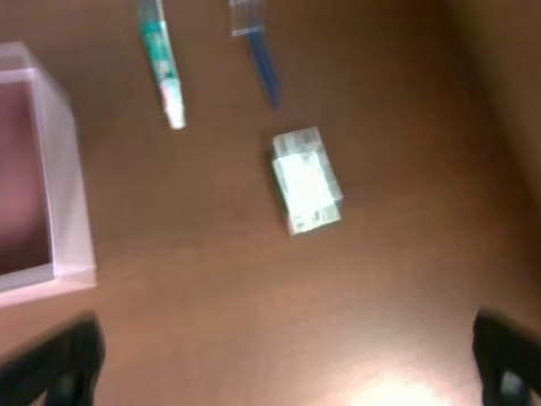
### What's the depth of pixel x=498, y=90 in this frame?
Somewhere near 48.7 cm.

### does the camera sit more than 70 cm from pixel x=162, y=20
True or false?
false

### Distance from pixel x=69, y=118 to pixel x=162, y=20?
Looks like 16.6 cm.

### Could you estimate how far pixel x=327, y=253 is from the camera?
Roughly 41.0 cm.

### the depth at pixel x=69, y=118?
Roughly 39.1 cm from the viewpoint.

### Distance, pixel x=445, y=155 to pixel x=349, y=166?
13.1 cm or so.

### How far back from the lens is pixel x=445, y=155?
46.1 cm, roughly.

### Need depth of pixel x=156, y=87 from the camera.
That's 43.5 cm.

